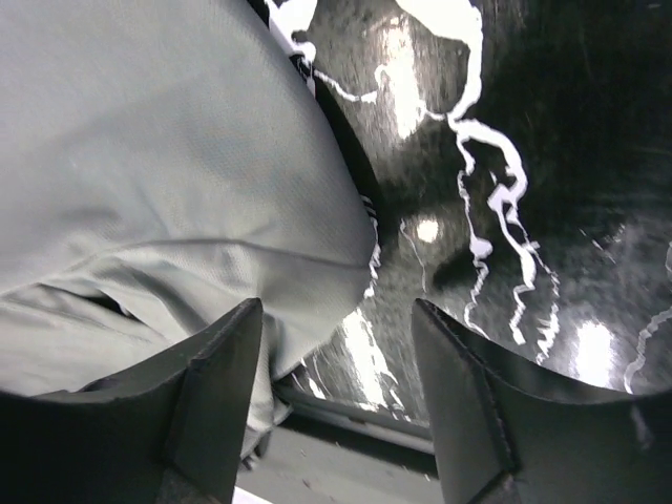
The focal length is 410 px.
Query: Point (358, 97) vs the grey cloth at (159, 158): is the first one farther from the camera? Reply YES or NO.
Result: NO
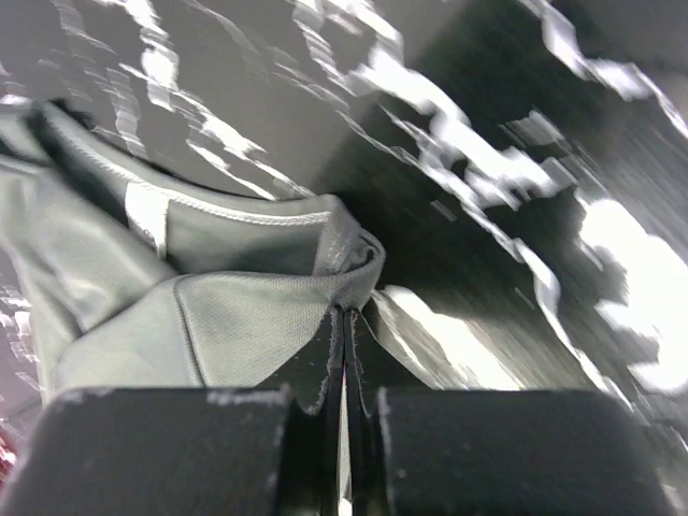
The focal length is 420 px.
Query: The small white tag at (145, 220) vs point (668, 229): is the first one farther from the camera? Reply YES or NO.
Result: YES
